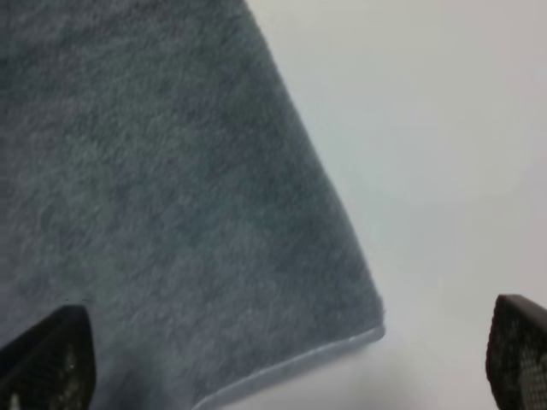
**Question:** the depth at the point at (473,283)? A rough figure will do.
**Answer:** Close to 23 cm.

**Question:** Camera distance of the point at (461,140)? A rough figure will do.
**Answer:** Around 22 cm.

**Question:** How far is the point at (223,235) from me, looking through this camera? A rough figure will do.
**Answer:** 19 cm.

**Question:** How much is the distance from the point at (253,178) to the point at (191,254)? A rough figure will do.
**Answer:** I'd say 4 cm.

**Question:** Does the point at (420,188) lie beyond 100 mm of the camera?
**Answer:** Yes.

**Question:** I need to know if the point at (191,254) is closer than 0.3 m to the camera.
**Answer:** Yes.

